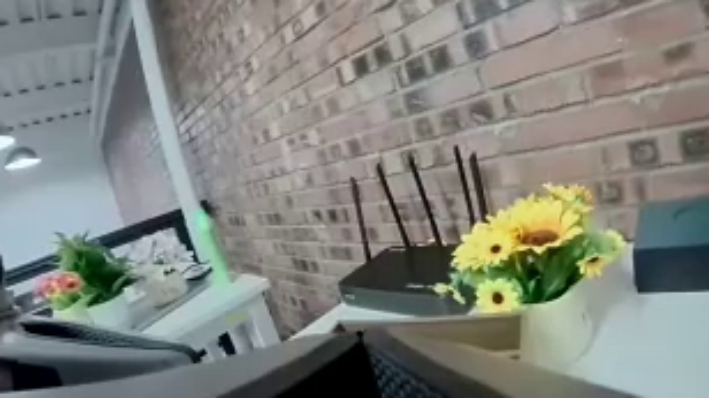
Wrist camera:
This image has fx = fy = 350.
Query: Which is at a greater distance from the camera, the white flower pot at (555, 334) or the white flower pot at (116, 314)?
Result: The white flower pot at (116, 314)
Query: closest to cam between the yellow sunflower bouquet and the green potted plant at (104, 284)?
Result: The yellow sunflower bouquet
